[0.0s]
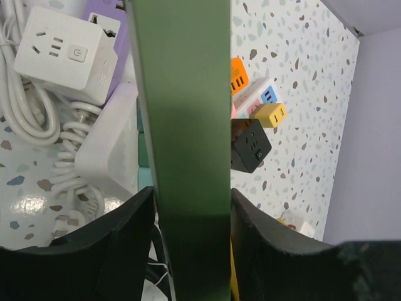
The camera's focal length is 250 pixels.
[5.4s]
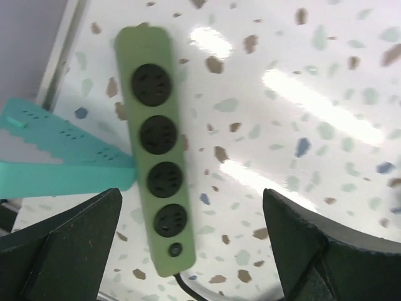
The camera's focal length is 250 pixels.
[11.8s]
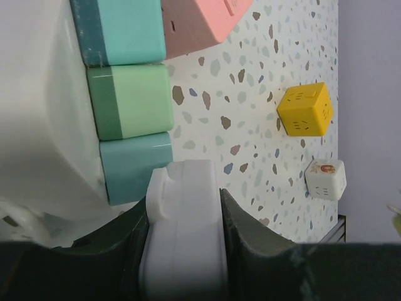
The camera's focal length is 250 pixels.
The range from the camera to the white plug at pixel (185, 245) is 0.084 m.
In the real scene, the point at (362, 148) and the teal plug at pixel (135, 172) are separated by 0.621 m, point to point.
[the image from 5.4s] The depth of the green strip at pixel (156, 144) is 0.221 m.
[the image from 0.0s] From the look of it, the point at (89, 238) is 0.075 m from the camera.
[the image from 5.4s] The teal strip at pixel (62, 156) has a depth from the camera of 0.204 m.
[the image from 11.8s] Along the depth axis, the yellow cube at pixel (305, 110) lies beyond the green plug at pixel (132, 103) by 0.215 m.
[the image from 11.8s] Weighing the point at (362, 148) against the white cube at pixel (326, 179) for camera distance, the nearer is the white cube at pixel (326, 179).
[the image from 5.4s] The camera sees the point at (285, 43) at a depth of 0.228 m.
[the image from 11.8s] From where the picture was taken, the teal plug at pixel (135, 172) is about 0.145 m away.
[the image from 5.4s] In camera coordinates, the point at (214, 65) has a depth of 0.239 m.
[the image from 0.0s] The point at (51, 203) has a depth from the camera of 0.285 m.
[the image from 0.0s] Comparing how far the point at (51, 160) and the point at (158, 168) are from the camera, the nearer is the point at (158, 168).
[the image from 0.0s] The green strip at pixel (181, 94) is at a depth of 0.090 m.
